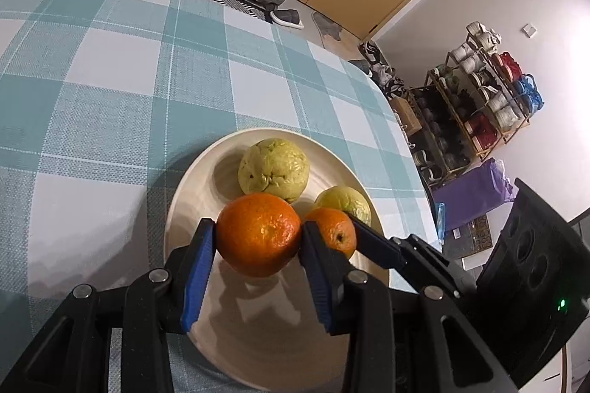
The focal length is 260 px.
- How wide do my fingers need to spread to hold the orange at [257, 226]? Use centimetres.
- 3.8 centimetres.
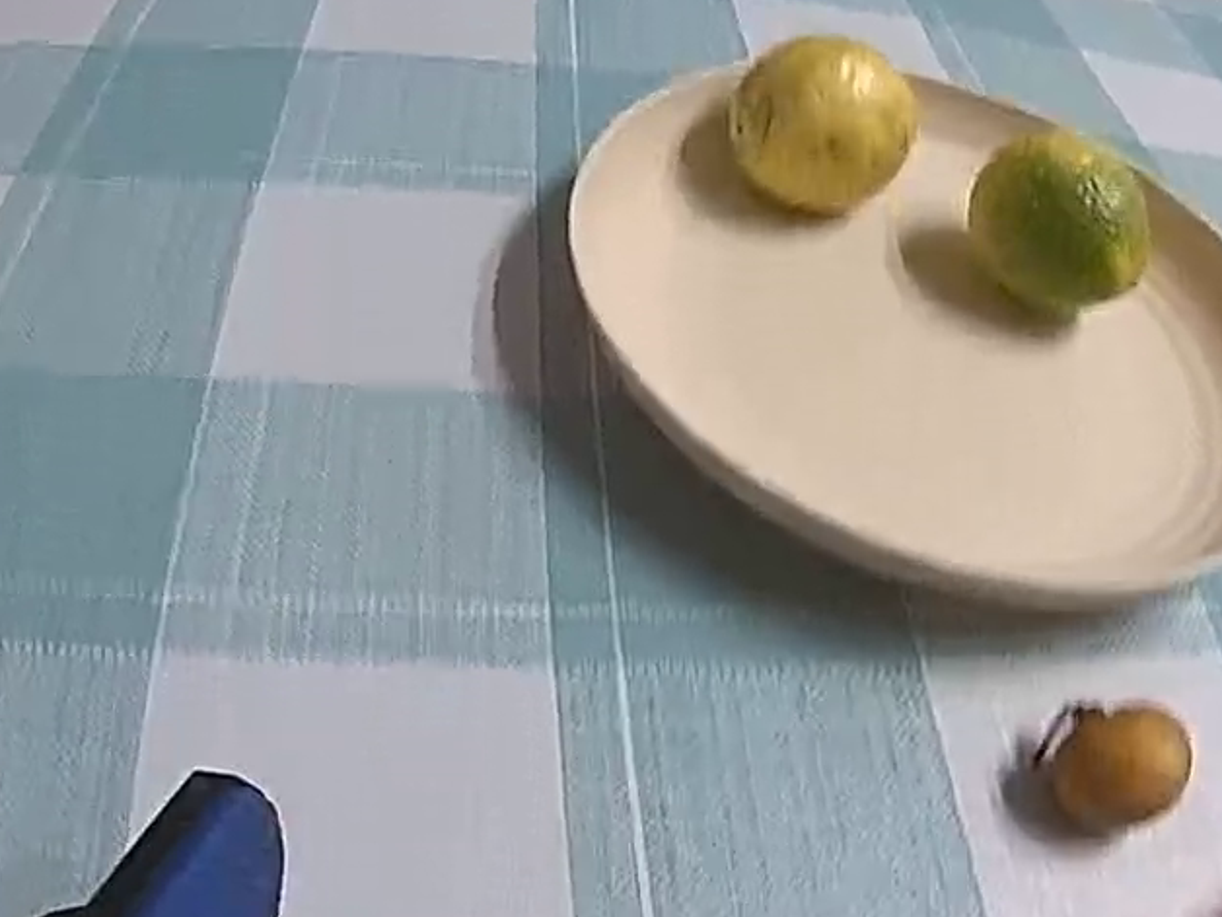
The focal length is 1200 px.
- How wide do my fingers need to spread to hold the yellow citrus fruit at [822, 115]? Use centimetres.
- 4.9 centimetres.
